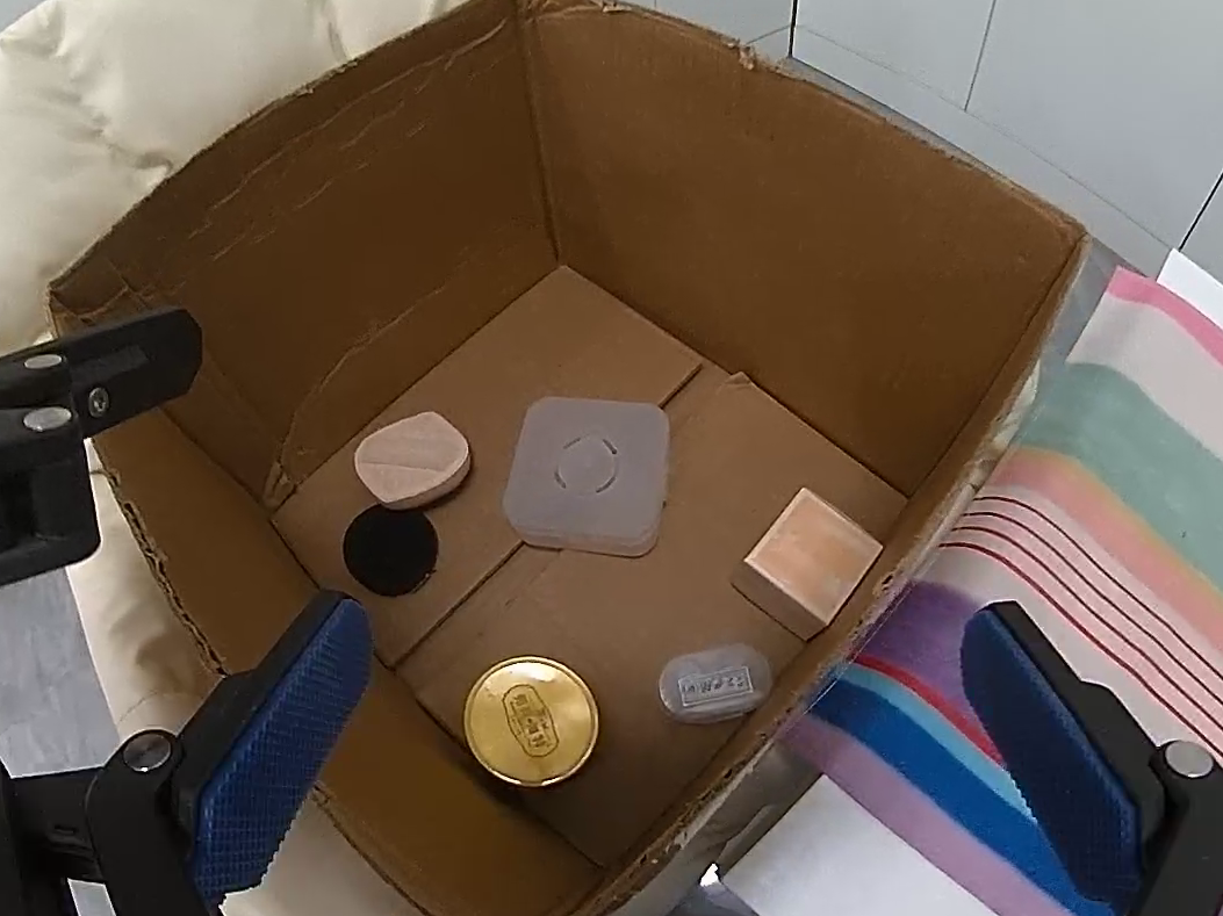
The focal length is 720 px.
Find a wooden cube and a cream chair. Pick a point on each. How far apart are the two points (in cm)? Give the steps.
Wooden cube: at (811, 561), depth: about 32.9 cm
Cream chair: at (195, 15), depth: about 32.2 cm
Gap across the image: about 47.0 cm
Depth gap = 32.9 - 32.2 = 0.7 cm
Total distance = sqrt(gap across the image^2 + depth gap^2) = sqrt(47.0^2 + 0.7^2) = 47.0 cm
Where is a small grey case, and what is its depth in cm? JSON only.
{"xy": [714, 685], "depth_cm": 33.0}
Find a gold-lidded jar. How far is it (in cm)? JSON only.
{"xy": [532, 720], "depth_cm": 27.4}
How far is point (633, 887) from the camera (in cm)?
12.8
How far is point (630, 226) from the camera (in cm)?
40.8
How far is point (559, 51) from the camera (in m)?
0.336
